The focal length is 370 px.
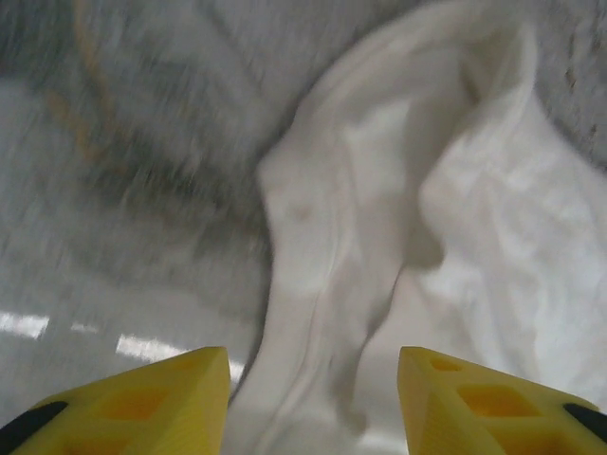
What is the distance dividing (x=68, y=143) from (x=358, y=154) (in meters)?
0.097

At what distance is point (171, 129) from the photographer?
11.8 centimetres

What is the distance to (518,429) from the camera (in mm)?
57

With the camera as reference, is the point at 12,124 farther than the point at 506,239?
No

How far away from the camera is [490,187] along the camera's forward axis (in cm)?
16.8

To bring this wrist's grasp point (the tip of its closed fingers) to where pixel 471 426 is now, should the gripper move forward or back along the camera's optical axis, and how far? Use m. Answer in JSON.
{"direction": "back", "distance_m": 0.036}

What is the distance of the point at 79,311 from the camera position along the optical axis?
12.5 cm

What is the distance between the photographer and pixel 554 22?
6.18 inches

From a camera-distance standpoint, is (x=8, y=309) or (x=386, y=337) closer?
(x=8, y=309)

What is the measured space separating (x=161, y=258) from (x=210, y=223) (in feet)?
0.067

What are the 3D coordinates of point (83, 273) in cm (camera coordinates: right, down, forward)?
(-7.4, 1.5, 12.2)

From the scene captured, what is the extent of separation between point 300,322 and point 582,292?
0.505 feet

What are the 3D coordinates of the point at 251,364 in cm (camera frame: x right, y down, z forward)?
(-2.4, 5.7, 15.6)

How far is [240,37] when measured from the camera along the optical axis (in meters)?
0.117

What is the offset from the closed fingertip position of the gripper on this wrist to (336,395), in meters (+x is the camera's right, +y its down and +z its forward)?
(0.012, 0.045, 0.085)

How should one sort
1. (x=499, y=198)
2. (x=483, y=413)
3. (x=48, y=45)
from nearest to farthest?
(x=483, y=413), (x=48, y=45), (x=499, y=198)

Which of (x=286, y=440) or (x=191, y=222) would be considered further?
(x=286, y=440)

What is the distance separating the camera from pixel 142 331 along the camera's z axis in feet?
0.442

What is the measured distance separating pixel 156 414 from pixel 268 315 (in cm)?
9.1

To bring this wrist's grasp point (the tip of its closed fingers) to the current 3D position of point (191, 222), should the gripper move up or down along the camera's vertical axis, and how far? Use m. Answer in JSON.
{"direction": "up", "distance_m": 0.037}

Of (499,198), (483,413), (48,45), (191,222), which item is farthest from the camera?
(499,198)

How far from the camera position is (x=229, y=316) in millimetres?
145

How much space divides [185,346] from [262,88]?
9.9 cm

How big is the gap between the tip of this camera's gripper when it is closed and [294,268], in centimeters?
5.9

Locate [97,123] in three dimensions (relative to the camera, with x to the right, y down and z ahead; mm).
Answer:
(-63, -31, 110)

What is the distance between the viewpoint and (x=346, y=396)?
0.180 meters

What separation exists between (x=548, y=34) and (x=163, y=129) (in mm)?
163
